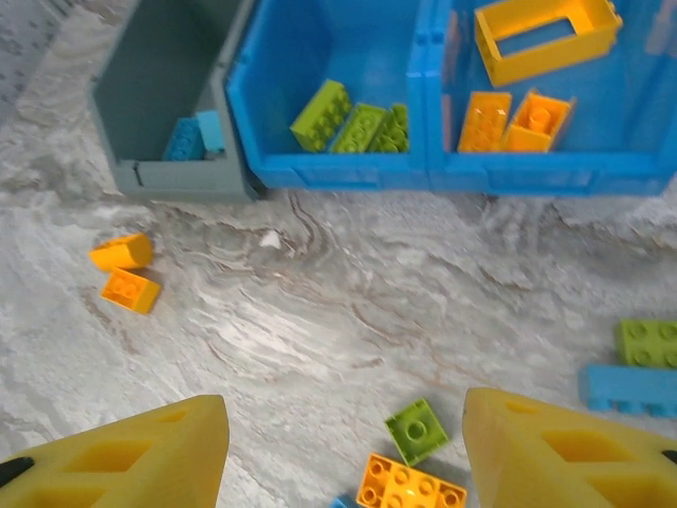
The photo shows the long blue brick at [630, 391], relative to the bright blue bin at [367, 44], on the right.
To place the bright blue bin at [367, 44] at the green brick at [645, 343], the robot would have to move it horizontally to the right in the image.
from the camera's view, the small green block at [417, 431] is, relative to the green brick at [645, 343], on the left.
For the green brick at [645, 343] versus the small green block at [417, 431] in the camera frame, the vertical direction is up.
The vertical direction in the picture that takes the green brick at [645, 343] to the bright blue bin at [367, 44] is up.
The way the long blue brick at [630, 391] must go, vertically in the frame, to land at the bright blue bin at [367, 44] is up.
